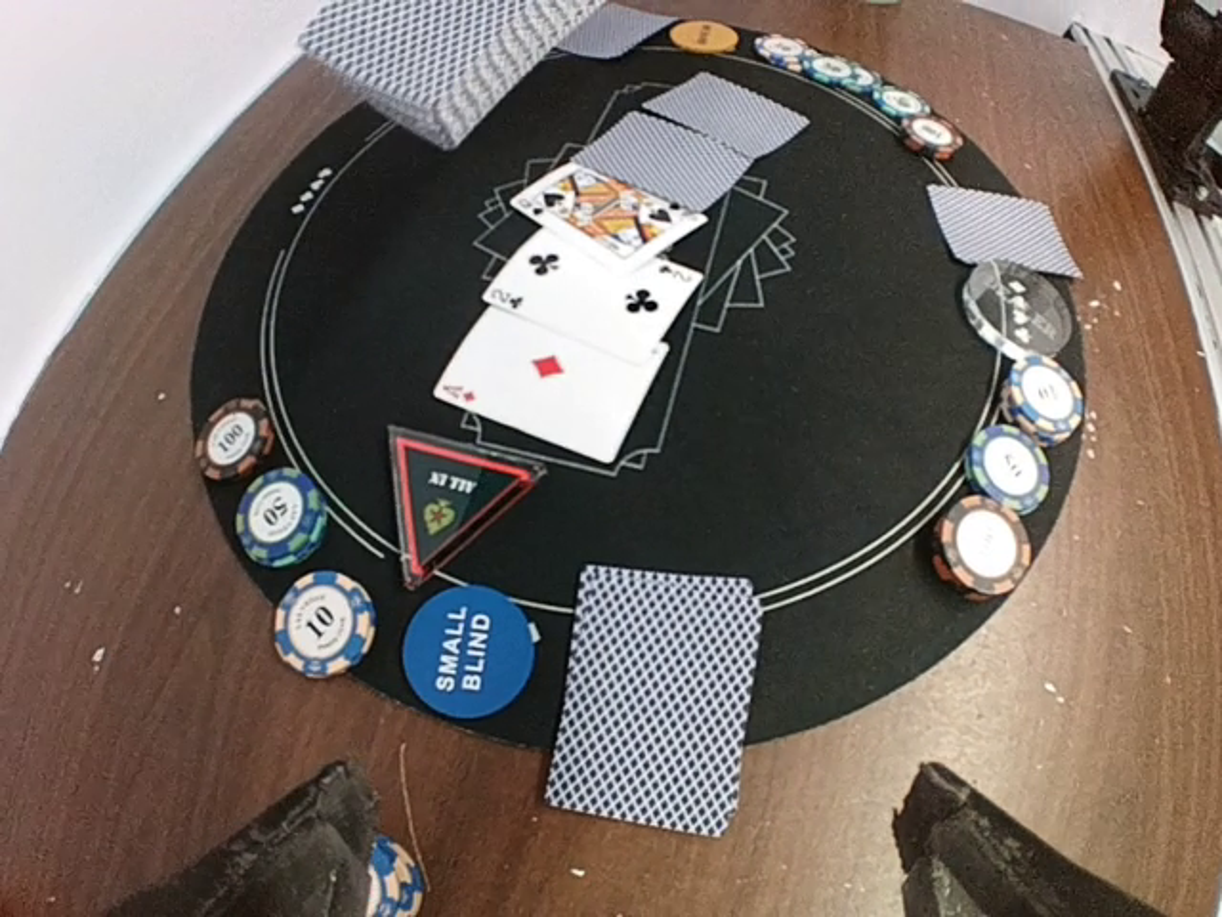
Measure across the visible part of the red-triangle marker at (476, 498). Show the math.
Actual size ≈ 5.0 cm
Edge pixels: (398, 507), (523, 494)
Size in pixels = √((523 − 398)² + (507 − 494)²) = 126 px
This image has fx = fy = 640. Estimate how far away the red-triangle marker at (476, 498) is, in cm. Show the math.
Depth = focal length × actual size / size in pixels = 640 × 5.0 / 126 = 25.4 cm
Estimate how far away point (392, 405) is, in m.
0.266
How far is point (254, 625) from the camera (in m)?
0.228
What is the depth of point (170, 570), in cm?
23.8
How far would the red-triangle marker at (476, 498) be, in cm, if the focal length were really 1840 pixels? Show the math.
Depth = focal length × actual size / size in pixels = 1840 × 5.0 / 126 = 73.0 cm
